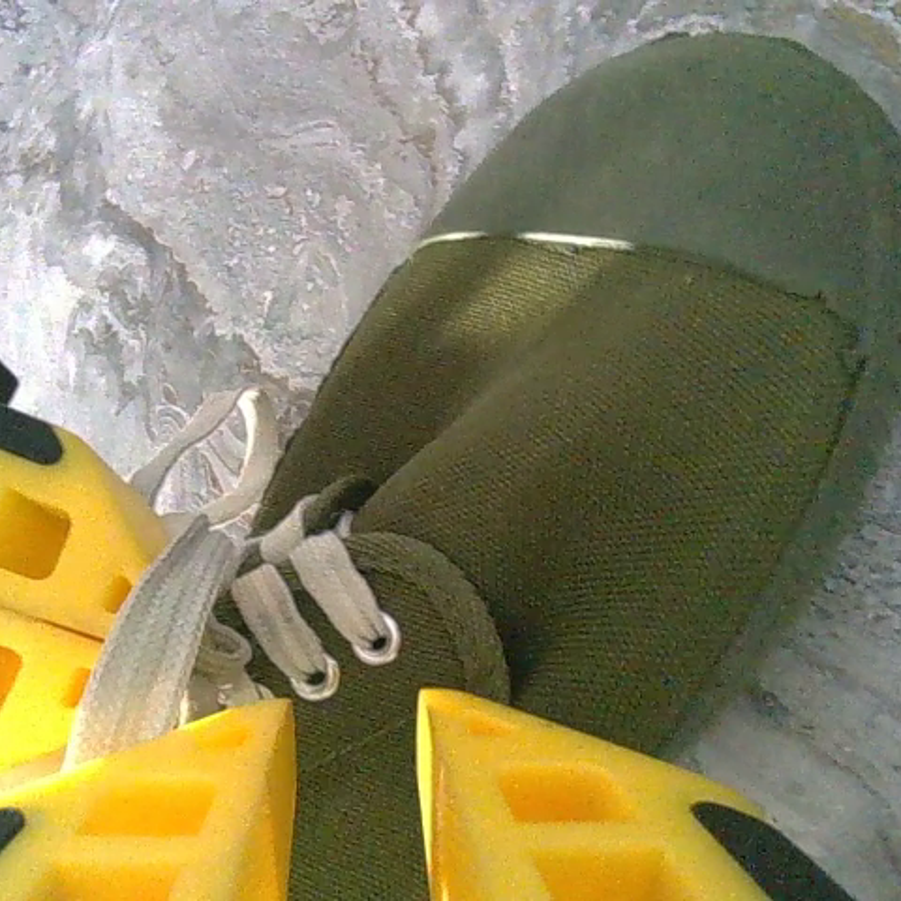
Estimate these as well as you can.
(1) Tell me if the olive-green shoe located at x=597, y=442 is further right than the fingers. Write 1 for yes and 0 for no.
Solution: 1
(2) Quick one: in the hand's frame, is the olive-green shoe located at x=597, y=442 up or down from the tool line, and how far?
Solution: Up by 0.030 m.
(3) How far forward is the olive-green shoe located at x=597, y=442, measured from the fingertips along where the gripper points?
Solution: 0.022 m.
